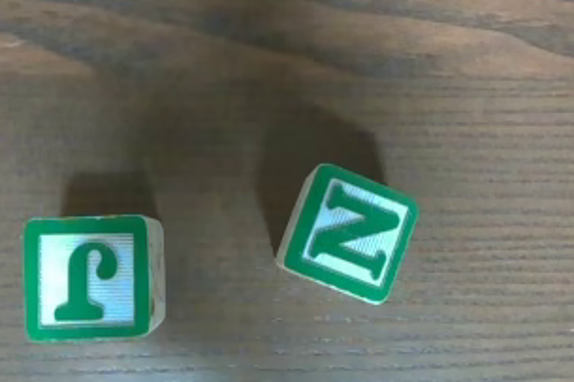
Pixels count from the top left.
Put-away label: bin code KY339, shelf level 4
Quick one: depth of the tilted cube near (349, 232)? -> 157 mm.
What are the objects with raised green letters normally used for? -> They are normally used by children for playing, stacking and learning letters.
What width must the gripper clear to close on the tilted cube near (349, 232)? -> Maybe 31 mm.
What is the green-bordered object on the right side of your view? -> It is a toy letter block with a green letter on its face.
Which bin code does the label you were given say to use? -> KY339
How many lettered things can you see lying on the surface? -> Two
